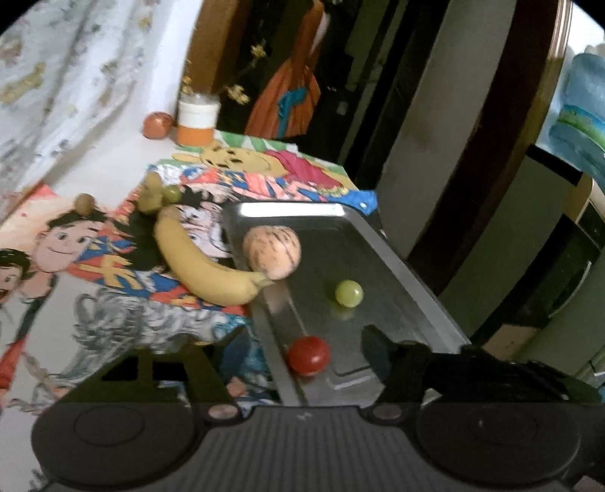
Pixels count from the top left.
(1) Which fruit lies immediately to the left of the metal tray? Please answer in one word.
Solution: Banana
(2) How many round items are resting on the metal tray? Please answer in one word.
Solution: Three
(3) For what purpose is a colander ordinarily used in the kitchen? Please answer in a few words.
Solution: Draining or rinsing food
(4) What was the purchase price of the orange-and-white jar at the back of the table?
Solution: The price of the jar cannot be determined from the photograph.
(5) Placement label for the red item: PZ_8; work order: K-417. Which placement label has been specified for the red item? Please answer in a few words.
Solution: Placement label PZ_8
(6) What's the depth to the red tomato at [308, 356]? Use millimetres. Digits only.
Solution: 191
